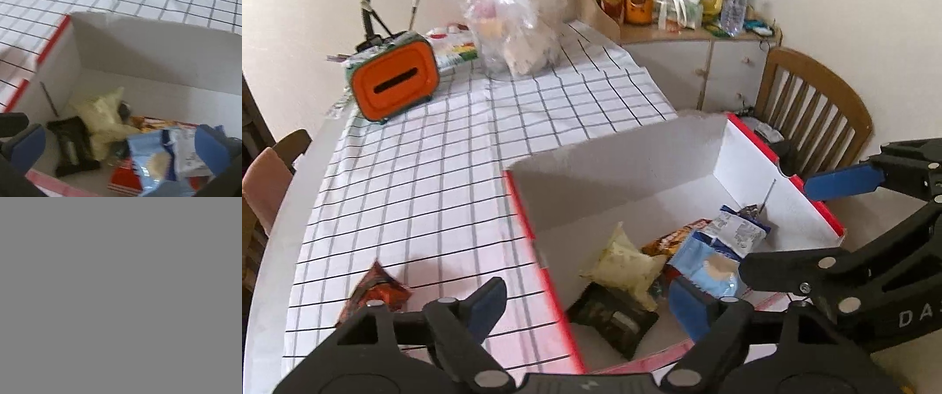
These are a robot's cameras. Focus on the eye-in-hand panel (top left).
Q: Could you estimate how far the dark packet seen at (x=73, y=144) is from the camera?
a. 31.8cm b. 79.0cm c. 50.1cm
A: a. 31.8cm
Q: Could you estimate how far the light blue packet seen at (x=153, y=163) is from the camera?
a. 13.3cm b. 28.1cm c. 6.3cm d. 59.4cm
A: b. 28.1cm
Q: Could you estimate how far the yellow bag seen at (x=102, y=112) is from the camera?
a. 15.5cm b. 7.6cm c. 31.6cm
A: c. 31.6cm
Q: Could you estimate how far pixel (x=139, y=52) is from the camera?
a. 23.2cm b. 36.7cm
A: b. 36.7cm
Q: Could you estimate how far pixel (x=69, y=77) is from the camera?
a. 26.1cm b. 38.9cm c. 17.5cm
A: b. 38.9cm
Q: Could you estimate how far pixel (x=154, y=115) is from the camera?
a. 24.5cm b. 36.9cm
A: b. 36.9cm
